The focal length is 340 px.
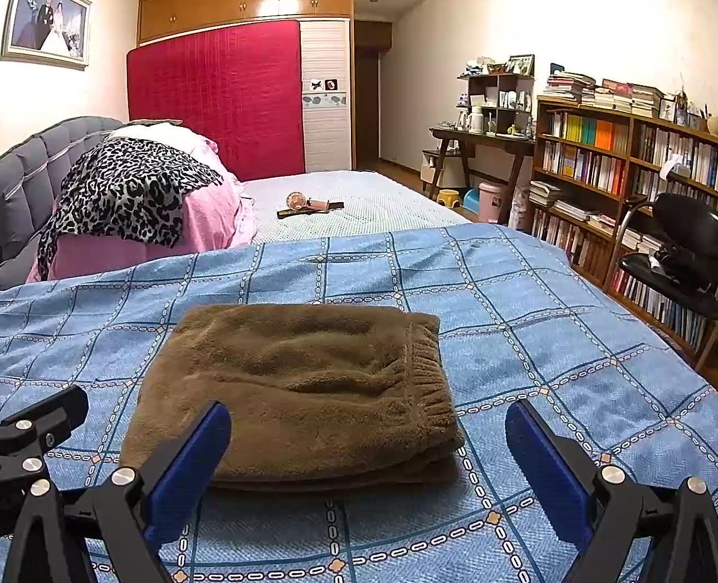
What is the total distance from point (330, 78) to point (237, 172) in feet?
4.734

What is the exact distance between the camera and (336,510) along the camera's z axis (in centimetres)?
23.8

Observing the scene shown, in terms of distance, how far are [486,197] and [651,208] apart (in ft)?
4.872

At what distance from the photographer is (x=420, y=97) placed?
3951mm

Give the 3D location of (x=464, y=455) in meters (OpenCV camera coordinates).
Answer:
(0.098, 0.151, 0.280)

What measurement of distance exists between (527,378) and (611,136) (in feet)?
6.631

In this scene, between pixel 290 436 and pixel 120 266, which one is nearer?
pixel 290 436

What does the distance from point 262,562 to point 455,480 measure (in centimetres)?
17.6

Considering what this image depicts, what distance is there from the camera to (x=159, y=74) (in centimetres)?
241.5

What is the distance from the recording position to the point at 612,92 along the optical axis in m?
1.310

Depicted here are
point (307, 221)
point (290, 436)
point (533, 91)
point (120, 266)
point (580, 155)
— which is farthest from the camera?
point (533, 91)

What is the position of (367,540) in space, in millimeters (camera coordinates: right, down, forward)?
(6, 189, 212)

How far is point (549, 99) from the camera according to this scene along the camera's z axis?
1774mm

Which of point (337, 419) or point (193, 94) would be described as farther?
point (193, 94)

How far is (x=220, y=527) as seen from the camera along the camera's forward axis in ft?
0.712

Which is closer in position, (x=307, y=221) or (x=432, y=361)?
(x=432, y=361)

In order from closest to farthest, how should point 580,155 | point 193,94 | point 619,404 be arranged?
point 619,404 → point 580,155 → point 193,94

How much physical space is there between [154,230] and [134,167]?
296mm

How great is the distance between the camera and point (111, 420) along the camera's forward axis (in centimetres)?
30.5

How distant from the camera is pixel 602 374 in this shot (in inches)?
13.57

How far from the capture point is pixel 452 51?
3.049m

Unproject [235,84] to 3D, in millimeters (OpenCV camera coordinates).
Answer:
(-1174, -1988, 2691)

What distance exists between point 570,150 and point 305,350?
7.630 feet
